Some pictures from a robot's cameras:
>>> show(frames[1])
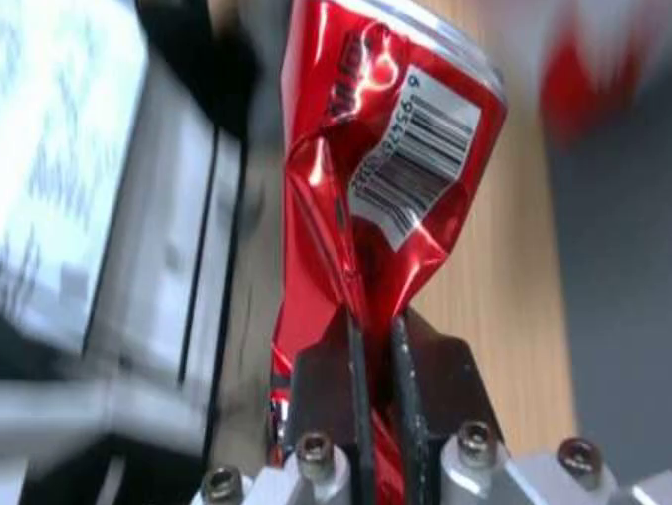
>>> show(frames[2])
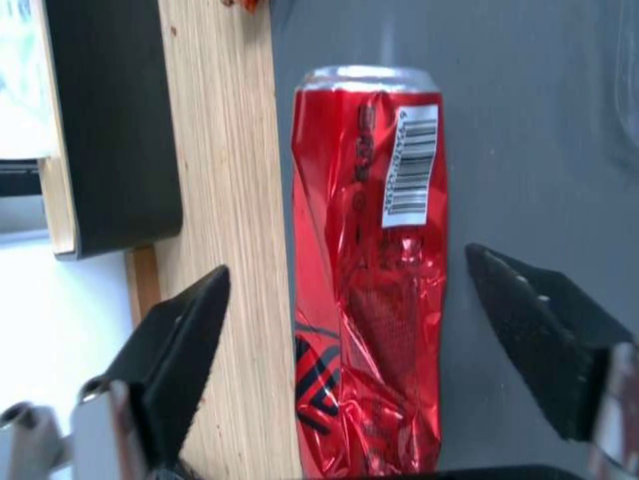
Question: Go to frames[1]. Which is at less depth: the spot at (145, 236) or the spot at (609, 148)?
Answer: Going with the spot at (609, 148).

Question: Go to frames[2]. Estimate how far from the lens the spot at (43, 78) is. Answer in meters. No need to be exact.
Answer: Estimated at 0.2 m.

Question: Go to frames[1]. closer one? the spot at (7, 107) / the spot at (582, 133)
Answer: The spot at (582, 133) is nearer.

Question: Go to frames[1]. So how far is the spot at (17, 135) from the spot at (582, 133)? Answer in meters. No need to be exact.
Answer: approx 2.2 m

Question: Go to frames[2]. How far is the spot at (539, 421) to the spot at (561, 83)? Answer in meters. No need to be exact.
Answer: About 0.1 m.

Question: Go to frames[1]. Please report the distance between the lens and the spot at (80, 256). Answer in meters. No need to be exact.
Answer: Looks like 2.1 m.

